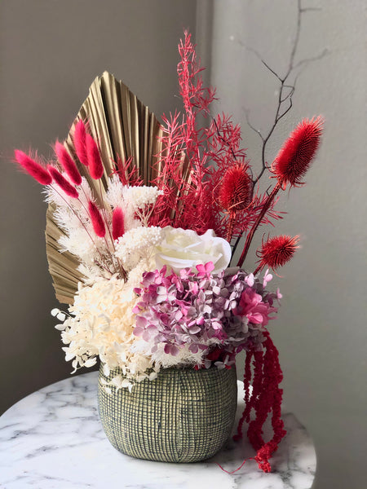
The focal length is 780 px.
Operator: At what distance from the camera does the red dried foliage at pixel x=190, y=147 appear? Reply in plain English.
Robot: The red dried foliage at pixel x=190, y=147 appears at a camera distance of 0.885 meters.
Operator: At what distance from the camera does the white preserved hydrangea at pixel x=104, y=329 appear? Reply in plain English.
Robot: The white preserved hydrangea at pixel x=104, y=329 appears at a camera distance of 0.788 meters.
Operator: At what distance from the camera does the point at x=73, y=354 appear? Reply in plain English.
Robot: The point at x=73, y=354 appears at a camera distance of 0.830 meters.
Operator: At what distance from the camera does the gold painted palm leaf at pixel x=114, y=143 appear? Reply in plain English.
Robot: The gold painted palm leaf at pixel x=114, y=143 appears at a camera distance of 0.971 meters.
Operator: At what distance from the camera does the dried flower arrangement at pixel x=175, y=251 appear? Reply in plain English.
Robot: The dried flower arrangement at pixel x=175, y=251 appears at a camera distance of 0.804 meters.
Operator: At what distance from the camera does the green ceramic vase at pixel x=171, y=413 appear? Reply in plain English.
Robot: The green ceramic vase at pixel x=171, y=413 appears at a camera distance of 0.807 meters.
